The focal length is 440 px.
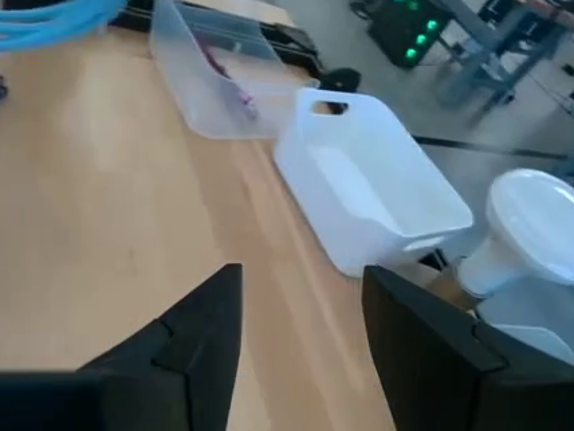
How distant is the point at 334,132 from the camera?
1.749 ft

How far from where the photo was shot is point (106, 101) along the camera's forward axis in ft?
1.413

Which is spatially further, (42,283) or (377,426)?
(377,426)

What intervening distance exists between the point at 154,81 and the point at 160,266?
0.249 meters

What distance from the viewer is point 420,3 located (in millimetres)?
3175

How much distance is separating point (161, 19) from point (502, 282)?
436 mm

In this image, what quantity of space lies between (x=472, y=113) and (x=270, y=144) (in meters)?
3.326

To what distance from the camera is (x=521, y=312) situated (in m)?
2.057

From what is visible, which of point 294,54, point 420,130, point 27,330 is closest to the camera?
point 27,330

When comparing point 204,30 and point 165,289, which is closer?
point 165,289

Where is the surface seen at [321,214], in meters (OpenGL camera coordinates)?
(0.033, 0.001, -0.432)

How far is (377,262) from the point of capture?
41.3cm

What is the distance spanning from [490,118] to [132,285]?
147.17 inches

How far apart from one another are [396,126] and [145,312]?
0.350 meters

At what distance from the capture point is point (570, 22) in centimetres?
302.4

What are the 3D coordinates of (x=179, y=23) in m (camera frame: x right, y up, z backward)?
(-0.114, 0.202, -0.449)

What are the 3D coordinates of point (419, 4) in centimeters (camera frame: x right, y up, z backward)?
(95.9, 153.4, -318.4)

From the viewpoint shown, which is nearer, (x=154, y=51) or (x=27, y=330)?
(x=27, y=330)

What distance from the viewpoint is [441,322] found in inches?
3.00

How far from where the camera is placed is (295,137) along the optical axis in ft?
1.491

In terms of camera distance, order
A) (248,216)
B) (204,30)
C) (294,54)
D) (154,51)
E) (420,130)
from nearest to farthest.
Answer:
1. (248,216)
2. (154,51)
3. (204,30)
4. (294,54)
5. (420,130)

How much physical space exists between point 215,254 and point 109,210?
0.095m

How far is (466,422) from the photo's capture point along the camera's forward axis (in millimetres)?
66
